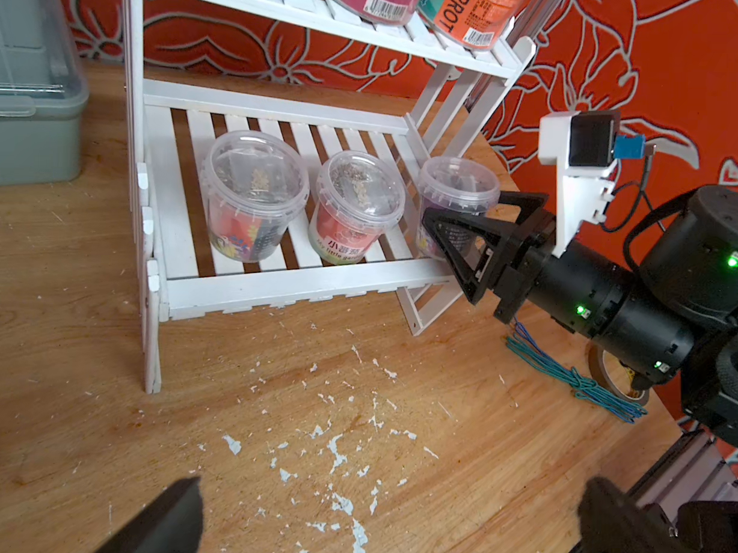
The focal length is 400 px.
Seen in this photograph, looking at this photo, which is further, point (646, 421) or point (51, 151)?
point (646, 421)

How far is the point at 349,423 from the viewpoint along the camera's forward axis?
416 millimetres

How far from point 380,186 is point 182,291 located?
0.16m

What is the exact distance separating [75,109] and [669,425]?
2.752 ft

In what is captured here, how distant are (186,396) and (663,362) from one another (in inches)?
14.95

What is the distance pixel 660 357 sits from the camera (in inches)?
10.53

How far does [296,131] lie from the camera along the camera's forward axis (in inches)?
16.17

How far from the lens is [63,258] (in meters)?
0.39

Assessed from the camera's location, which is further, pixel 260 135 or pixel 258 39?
pixel 258 39

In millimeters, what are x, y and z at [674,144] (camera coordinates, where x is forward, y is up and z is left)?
(627, 200, -495)

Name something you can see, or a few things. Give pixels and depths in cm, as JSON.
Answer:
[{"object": "shelf", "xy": [289, 288], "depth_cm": 30.2}]

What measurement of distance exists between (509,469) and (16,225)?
55.3 cm

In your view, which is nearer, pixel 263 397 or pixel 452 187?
pixel 452 187

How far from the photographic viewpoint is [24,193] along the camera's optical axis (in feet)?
1.32

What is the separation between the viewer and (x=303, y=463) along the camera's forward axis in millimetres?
380

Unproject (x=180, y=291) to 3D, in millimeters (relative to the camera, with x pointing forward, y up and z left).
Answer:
(268, -9, 121)

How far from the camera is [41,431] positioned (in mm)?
320

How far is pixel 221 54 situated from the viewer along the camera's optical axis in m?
0.60
